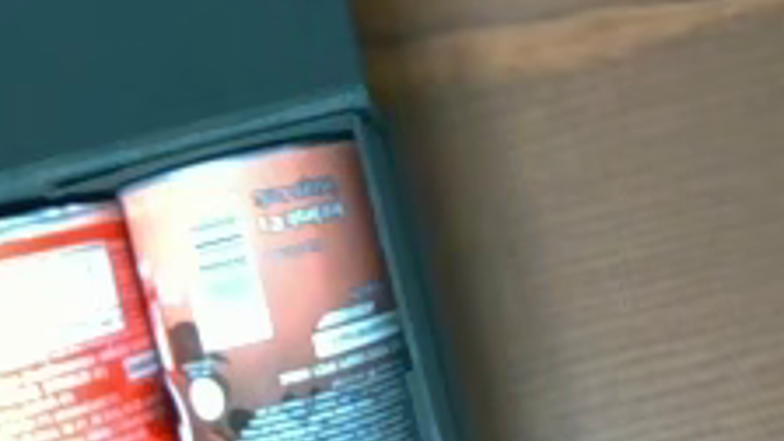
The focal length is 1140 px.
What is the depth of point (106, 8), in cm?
27.9
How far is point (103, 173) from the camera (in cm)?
27.0
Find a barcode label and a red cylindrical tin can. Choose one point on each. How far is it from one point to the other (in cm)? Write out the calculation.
Barcode label: pixel (232, 288), depth ~ 27.9 cm
Red cylindrical tin can: pixel (5, 299), depth ~ 27.9 cm
Difference in the image plane ~ 5.6 cm
Depth difference = 27.9 - 27.9 = 0.0 cm
Straight-line distance = sqrt(difference in the image plane**2 + depth difference**2) = sqrt(5.6**2 + 0.0**2) = 5.6 cm
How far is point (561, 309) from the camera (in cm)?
35.4
